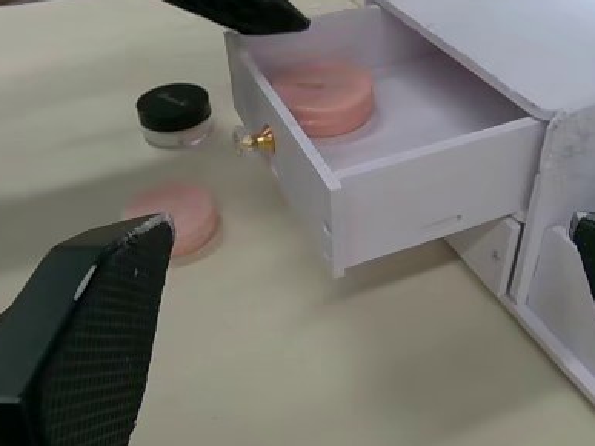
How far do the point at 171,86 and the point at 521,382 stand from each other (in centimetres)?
31.2

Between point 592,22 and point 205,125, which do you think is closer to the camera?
point 592,22

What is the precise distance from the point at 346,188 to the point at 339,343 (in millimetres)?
105

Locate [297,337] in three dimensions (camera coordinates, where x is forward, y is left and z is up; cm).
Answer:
(30.1, 0.0, -5.6)

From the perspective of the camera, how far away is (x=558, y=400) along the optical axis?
0.27m

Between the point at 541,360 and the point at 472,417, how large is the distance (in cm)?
4.8

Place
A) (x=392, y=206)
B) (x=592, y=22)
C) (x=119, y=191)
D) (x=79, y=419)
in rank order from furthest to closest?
(x=119, y=191)
(x=592, y=22)
(x=392, y=206)
(x=79, y=419)

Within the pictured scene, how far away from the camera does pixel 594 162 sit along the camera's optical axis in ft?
0.81

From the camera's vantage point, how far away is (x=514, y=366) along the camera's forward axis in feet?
0.93

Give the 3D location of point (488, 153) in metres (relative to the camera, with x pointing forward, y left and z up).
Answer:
(0.237, -0.076, 0.028)

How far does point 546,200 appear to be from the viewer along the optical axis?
0.825 feet

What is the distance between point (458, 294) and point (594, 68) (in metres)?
0.13

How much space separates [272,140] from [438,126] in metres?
0.09

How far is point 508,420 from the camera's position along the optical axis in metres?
0.26

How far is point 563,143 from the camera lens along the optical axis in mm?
234

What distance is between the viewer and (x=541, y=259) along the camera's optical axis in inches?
10.61

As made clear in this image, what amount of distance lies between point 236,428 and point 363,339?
0.07 m

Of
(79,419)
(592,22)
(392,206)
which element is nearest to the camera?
(79,419)

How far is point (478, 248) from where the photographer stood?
0.30m

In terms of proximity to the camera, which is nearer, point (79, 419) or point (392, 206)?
point (79, 419)

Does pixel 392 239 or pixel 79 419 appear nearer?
pixel 79 419

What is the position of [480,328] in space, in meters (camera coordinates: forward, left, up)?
(0.300, -0.091, -0.052)

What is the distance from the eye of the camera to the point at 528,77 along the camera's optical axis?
250 mm
